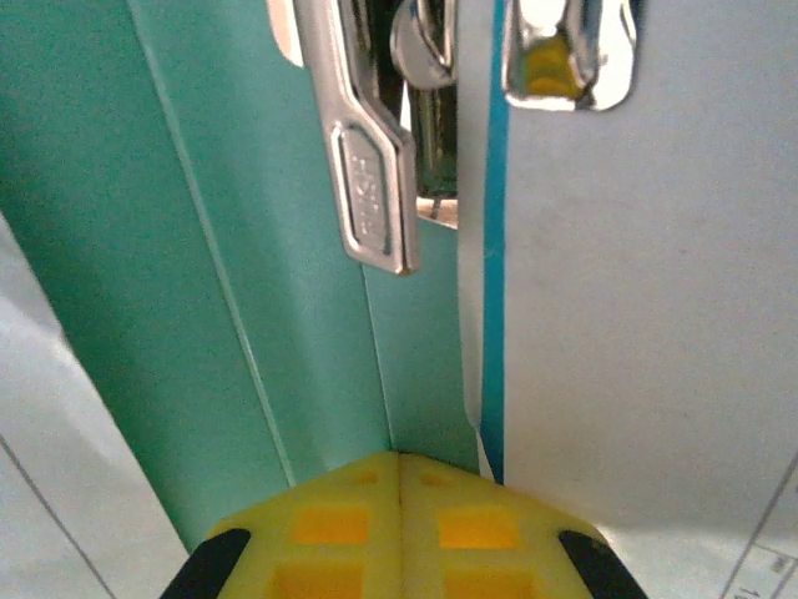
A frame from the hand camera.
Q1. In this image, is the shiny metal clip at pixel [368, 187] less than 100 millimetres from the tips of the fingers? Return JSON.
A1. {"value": true}

